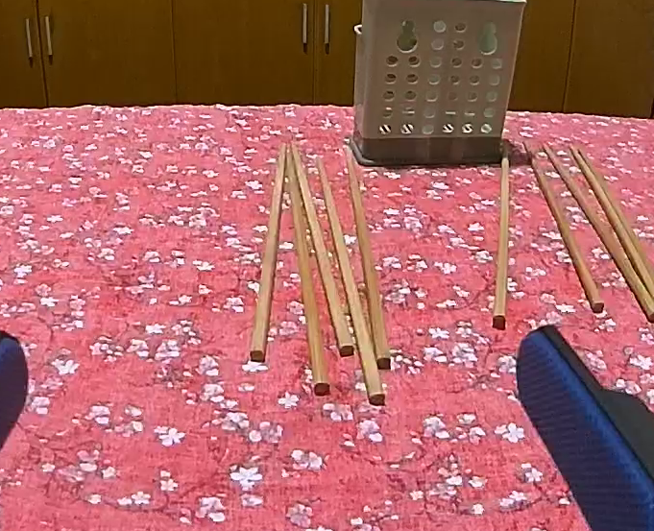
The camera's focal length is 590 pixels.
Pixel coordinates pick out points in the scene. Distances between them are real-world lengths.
From the spot at pixel 490,282 to the spot at pixel 264,187 it is 0.185 m.
Looking through the camera, the spot at pixel 174,400 is about 0.253 m away.
The depth of the spot at pixel 490,282 is 0.341 m.
The spot at pixel 491,277 has a depth from the camera of 0.347 m.
From the lens, the spot at pixel 619,406 is about 0.088 m away.
As far as I can tell, the spot at pixel 273,163 is 0.471 m from the camera.
The additional distance from the camera to the spot at pixel 264,187, beyond the spot at pixel 178,301, is 0.122 m.
Going straight from the spot at pixel 174,400 to the spot at pixel 178,301 covers 0.075 m.
